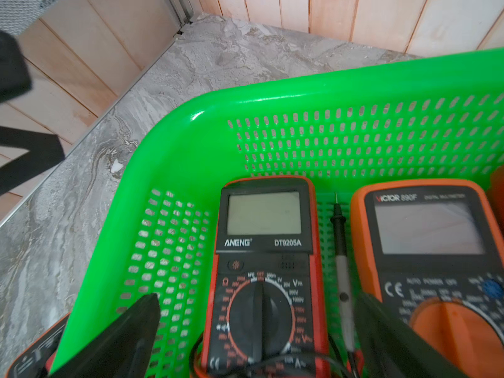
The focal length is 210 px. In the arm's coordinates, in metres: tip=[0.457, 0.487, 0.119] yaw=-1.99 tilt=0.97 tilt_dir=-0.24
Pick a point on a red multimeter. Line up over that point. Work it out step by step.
Red multimeter: pixel (265, 320)
Where the gripper would land: (281, 306)
Gap right in the image ~ -0.012 m
Gap up in the image ~ -0.008 m
Image right, in the arm's axes = (cos(yaw), sin(yaw)) = (cos(-1.99), sin(-1.99)) = (-0.407, -0.913)
Image up, in the arm's axes = (-sin(yaw), cos(yaw)) = (0.913, -0.407)
Move = gap right * image right + gap up * image up = -0.012 * (-0.407, -0.913) + (-0.008) * (0.913, -0.407) = (-0.002, 0.014) m
New position = tip + move = (0.457, 0.487) + (-0.002, 0.014) = (0.455, 0.501) m
Distance to move = sqrt((-0.002)**2 + 0.014**2) = 0.014 m
Lined up before moving (within 0.02 m)? 0.014 < 0.02, so yes
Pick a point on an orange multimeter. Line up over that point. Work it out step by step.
Orange multimeter: pixel (433, 259)
Where the gripper would land: (281, 306)
Gap right in the image ~ 0.095 m
Gap up in the image ~ 0.024 m
Image right, in the arm's axes = (cos(yaw), sin(yaw)) = (cos(-1.99), sin(-1.99)) = (-0.407, -0.913)
Image up, in the arm's axes = (-sin(yaw), cos(yaw)) = (0.913, -0.407)
Move = gap right * image right + gap up * image up = 0.095 * (-0.407, -0.913) + 0.024 * (0.913, -0.407) = (-0.017, -0.097) m
New position = tip + move = (0.457, 0.487) + (-0.017, -0.097) = (0.440, 0.390) m
Distance to move = sqrt((-0.017)**2 + (-0.097)**2) = 0.098 m
Lined up before moving (within 0.02 m)? 0.098 >= 0.02, so no
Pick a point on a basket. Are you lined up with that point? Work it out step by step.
Basket: pixel (439, 117)
Where the gripper would land: (281, 306)
Gap right in the image ~ 0.112 m
Gap up in the image ~ 0.099 m
Image right, in the arm's axes = (cos(yaw), sin(yaw)) = (cos(-1.99), sin(-1.99)) = (-0.407, -0.913)
Image up, in the arm's axes = (-sin(yaw), cos(yaw)) = (0.913, -0.407)
Move = gap right * image right + gap up * image up = 0.112 * (-0.407, -0.913) + 0.099 * (0.913, -0.407) = (0.045, -0.143) m
New position = tip + move = (0.457, 0.487) + (0.045, -0.143) = (0.502, 0.344) m
Distance to move = sqrt(0.045**2 + (-0.143)**2) = 0.150 m
Lined up (within 0.02 m)? 0.150 >= 0.02, so no
